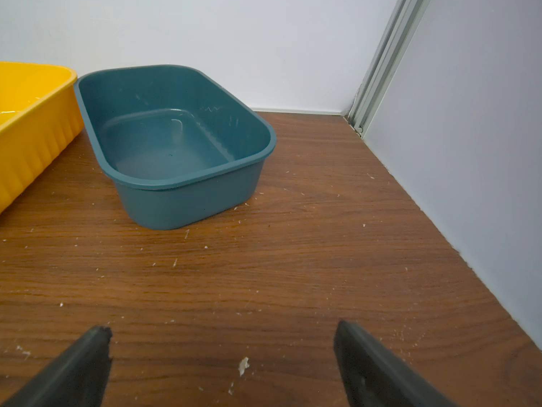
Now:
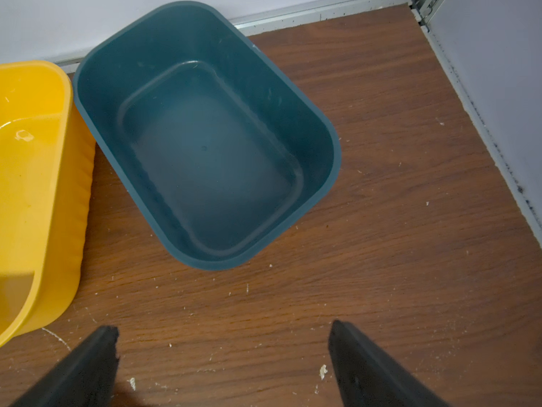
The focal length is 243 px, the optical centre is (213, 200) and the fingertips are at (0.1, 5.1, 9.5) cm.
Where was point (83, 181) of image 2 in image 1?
[50, 144]
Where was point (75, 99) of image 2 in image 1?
[75, 85]
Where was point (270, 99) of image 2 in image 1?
[230, 125]
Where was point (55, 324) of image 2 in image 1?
out of view
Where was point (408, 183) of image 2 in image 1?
[346, 209]
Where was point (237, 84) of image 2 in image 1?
[210, 124]
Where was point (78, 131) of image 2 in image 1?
[66, 108]
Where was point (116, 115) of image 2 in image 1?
[104, 122]
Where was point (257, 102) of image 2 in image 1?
[222, 134]
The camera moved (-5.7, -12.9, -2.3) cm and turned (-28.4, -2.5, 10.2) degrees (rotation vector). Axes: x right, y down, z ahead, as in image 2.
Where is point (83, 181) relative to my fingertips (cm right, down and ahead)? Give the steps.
Match in image 1: (50, 144)
Lens distortion: small
Without the rotation = (50, 144) rotated by (28.4, 2.5, -10.2) degrees = (7, 33)
Shift in y = 33 - 181 = -148 px
Pixels from centre = 33 - 200 = -167 px
Depth = (focal length * move down - pixels from centre * move ahead) / shift = (243 * (-12.9) - (-167) * (-2.3)) / (-148) = (-3134.7 - 384.1) / (-148) = -3518.8 / (-148) = 23.8 cm
Right of the camera = (x - centre x) * depth / focal length = (83 - 213) * 23.8 / 243 = -12.7 cm
Down from the camera = (y - centre y) * depth / focal length = (181 - 200) * 23.8 / 243 = -1.9 cm
From the fingertips = (right, down, depth) - fingertips = (-12.7, -1.9, 23.8) - (0.1, 5.1, 9.5) = (-12.8, -7.0, 14.3) cm
If I closed now, would that point be between the fingertips? no
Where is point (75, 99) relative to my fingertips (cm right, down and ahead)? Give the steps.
Match in image 1: (75, 85)
Lens distortion: small
Without the rotation = (75, 85) rotated by (28.4, 2.5, -10.2) degrees = (-9, -74)
Shift in y = -74 - 99 = -173 px
Pixels from centre = -74 - 200 = -274 px
Depth = (focal length * move down - pixels from centre * move ahead) / shift = (243 * (-12.9) - (-274) * (-2.3)) / (-173) = (-3134.7 - 630.2) / (-173) = -3764.9 / (-173) = 21.8 cm
Right of the camera ~ -12.5 cm
Down from the camera ~ -8.4 cm
From the fingertips = (right, down, depth) - fingertips = (-12.5, -8.4, 21.8) - (0.1, 5.1, 9.5) = (-12.6, -13.5, 12.3) cm
If I closed now, would that point be between the fingertips? no
